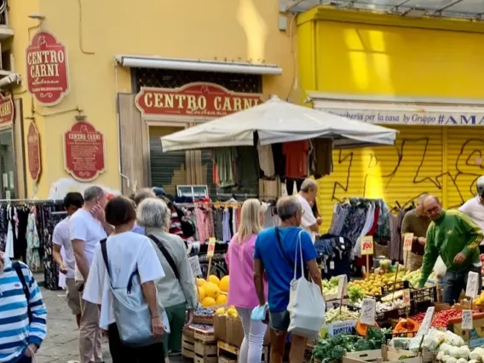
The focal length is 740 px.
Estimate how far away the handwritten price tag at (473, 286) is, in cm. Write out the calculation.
Opposite edges: (474, 271), (471, 298)
Real size ≈ 25.1 cm
Apparent size = √((474 - 471)² + (298 - 271)²) = 27 px
Depth = focal length · real size / apparent size = 740 · 25.1 / 27 = 687.9 cm
